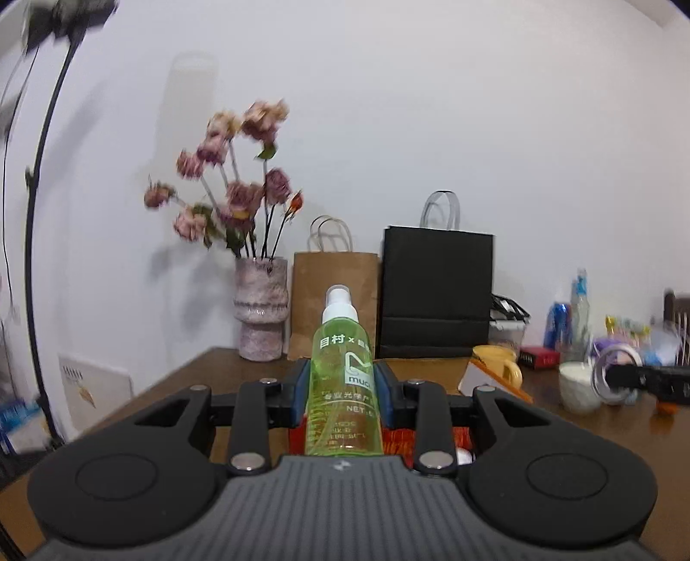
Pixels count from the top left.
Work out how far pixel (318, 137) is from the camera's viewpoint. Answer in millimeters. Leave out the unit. 783
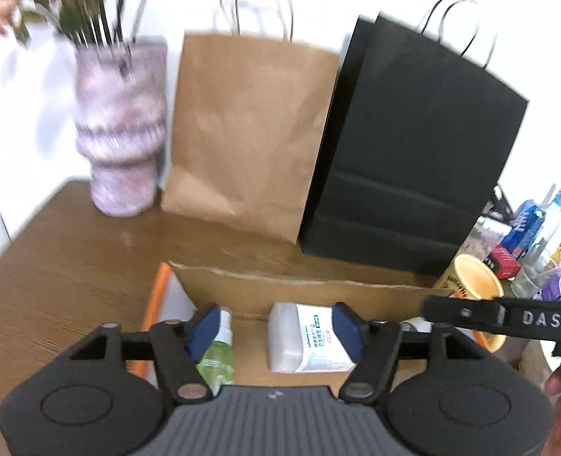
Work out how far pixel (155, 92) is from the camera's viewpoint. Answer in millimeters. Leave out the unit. 296
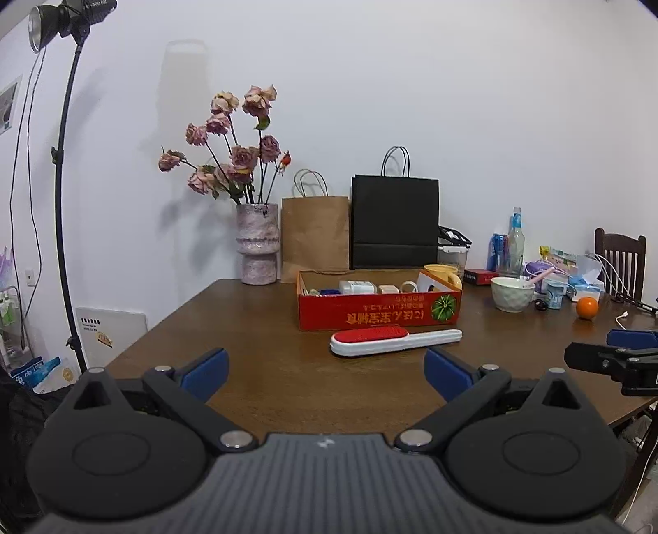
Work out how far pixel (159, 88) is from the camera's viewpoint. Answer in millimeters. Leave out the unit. 867
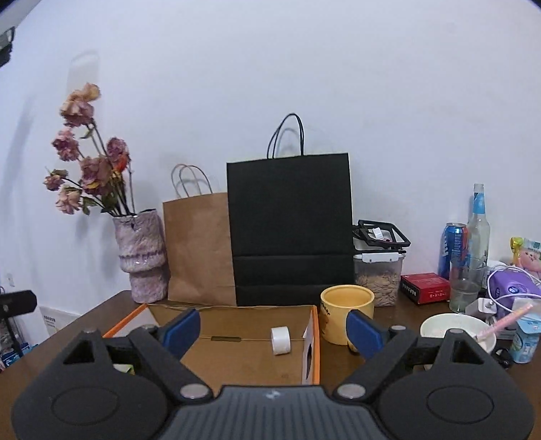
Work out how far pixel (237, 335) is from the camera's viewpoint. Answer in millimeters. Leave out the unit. 452
